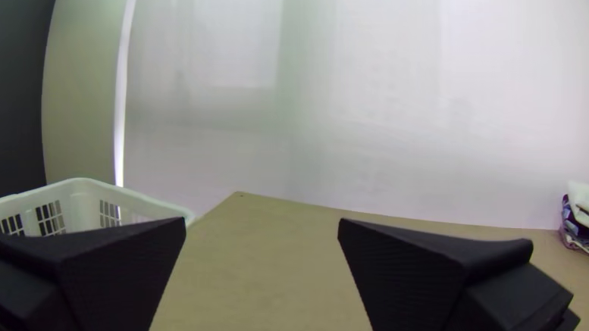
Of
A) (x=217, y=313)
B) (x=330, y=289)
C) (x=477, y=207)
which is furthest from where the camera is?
(x=477, y=207)

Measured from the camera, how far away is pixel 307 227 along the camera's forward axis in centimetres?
46.0

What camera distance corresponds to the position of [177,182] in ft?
2.221

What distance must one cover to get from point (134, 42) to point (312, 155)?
0.607 m

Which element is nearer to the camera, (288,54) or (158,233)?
(158,233)

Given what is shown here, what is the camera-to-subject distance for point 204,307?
0.236m

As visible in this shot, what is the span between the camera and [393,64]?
53.7 cm

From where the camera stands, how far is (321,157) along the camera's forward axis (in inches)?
23.92

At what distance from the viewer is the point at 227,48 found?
57.7cm

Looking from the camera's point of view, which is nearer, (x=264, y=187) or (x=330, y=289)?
(x=330, y=289)

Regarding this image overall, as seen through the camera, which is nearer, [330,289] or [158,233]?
[158,233]

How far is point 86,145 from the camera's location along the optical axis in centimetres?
69.6

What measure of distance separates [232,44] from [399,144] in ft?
1.520

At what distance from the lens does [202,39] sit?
579 mm

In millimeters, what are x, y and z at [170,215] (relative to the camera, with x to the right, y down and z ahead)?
(-249, 104, 480)

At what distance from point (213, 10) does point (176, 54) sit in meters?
0.154

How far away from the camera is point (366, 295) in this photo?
85mm

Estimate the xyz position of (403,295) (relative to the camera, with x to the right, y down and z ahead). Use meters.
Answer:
(0.033, 0.038, 0.066)

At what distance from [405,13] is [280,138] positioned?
1.430 feet

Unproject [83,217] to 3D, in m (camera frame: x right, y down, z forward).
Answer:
(-0.538, 0.143, 0.503)

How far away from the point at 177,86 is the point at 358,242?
0.662 meters

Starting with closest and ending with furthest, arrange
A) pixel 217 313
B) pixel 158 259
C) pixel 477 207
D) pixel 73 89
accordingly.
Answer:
1. pixel 158 259
2. pixel 217 313
3. pixel 477 207
4. pixel 73 89

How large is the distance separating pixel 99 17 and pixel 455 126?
3.640 feet
